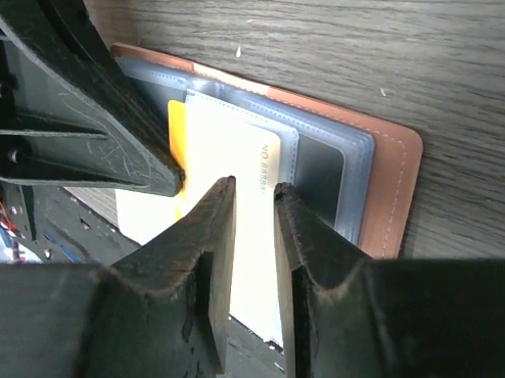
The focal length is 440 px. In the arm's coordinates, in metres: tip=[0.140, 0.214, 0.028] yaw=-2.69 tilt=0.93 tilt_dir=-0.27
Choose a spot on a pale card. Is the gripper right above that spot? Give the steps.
Pale card: pixel (233, 148)
Going straight down, the gripper lands at: (267, 186)
Gap right in the picture ≈ -0.016 m
Gap up in the picture ≈ 0.010 m
Picture right, in the arm's axes = (cos(yaw), sin(yaw)) = (cos(-2.69), sin(-2.69)) = (-0.900, -0.436)
Picture up, in the arm's axes = (-sin(yaw), cos(yaw)) = (0.436, -0.900)
Move = gap right × picture right + gap up × picture up = -0.016 × (-0.900, -0.436) + 0.010 × (0.436, -0.900) = (0.019, -0.002) m
Goal = tip + move = (0.140, 0.214) + (0.019, -0.002) = (0.159, 0.212) m
Distance to move = √(0.019² + (-0.002)²) = 0.019 m
Lined up (within 0.02 m)? 0.019 < 0.02, so yes
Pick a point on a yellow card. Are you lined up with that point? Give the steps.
Yellow card: pixel (177, 138)
Going straight down, the gripper lands at: (267, 186)
Gap right in the picture ≈ -0.046 m
Gap up in the picture ≈ 0.008 m
Picture right, in the arm's axes = (cos(yaw), sin(yaw)) = (cos(-2.69), sin(-2.69)) = (-0.900, -0.436)
Picture up, in the arm's axes = (-sin(yaw), cos(yaw)) = (0.436, -0.900)
Move = gap right × picture right + gap up × picture up = -0.046 × (-0.900, -0.436) + 0.008 × (0.436, -0.900) = (0.045, 0.013) m
Goal = tip + move = (0.140, 0.214) + (0.045, 0.013) = (0.185, 0.227) m
Distance to move = √(0.045² + 0.013²) = 0.047 m
Lined up (within 0.02 m)? 0.047 ≥ 0.02, so no
